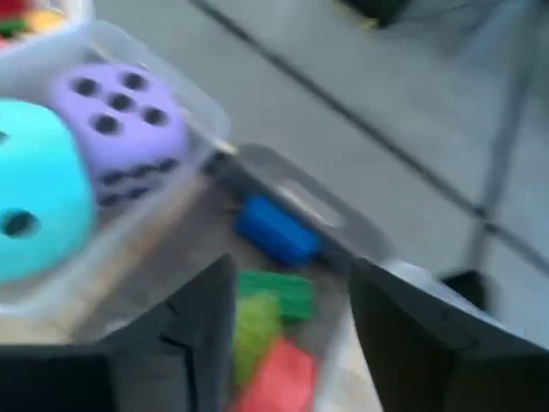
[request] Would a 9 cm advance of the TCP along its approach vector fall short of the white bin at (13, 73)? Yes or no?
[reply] Yes.
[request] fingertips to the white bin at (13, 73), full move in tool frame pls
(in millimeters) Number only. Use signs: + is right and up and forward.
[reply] [-174, 52, 163]
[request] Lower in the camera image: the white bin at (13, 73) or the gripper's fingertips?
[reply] The gripper's fingertips.
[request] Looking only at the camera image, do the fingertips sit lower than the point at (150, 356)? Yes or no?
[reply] No.
